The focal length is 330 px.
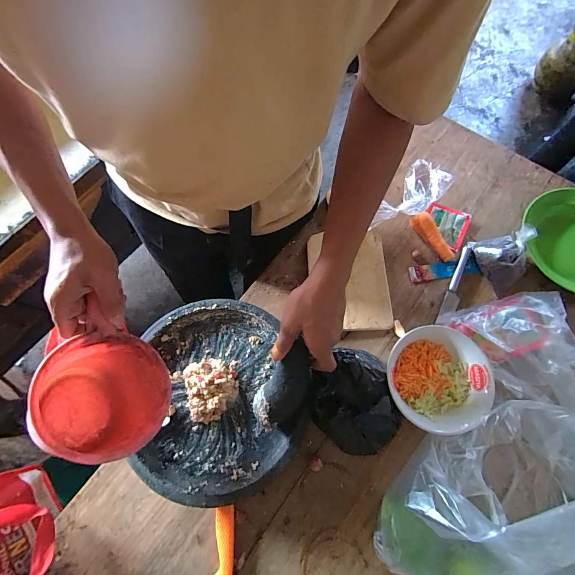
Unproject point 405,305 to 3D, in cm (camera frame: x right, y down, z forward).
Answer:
(21.2, 3.3, 58.7)

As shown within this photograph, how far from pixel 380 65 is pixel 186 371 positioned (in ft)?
1.52

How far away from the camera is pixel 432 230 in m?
0.60

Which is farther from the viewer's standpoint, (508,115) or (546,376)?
(508,115)

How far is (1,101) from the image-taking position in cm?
31.8

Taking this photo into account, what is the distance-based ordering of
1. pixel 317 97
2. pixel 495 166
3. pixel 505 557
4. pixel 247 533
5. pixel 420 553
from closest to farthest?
pixel 317 97, pixel 505 557, pixel 420 553, pixel 247 533, pixel 495 166

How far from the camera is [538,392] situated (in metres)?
0.47

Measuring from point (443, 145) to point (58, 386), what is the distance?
81.2cm

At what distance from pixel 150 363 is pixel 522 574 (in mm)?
483

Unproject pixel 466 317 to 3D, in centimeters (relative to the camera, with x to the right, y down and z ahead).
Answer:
(29.9, 5.0, 54.4)

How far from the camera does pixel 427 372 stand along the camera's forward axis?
1.685 feet

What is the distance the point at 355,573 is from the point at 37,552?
44.1 centimetres

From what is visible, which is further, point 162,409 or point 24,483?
point 24,483

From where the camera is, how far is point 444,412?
509mm

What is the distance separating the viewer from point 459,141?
69.1 cm

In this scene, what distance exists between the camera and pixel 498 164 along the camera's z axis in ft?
2.22

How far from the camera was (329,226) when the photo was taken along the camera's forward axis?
0.40 metres

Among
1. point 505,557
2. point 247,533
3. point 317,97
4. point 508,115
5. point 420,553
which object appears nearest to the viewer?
point 317,97

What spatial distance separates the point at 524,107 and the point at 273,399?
2083mm

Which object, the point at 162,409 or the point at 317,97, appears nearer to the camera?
the point at 317,97

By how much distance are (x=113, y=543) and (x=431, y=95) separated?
702 millimetres

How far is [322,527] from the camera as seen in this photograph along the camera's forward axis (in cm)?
48.4

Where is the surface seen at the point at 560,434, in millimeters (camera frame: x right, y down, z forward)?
(372, 201, 444)
